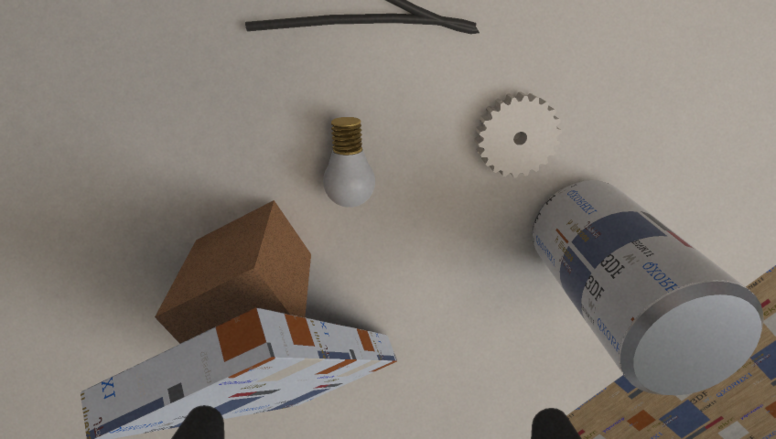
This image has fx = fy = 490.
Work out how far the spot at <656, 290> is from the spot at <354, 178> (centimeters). 16
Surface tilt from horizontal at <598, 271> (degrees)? 90
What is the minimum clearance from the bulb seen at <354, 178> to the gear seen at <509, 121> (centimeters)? 6
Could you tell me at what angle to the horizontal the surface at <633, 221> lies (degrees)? 90
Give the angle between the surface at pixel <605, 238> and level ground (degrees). 90
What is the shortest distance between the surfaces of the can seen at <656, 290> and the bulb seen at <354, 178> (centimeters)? 11
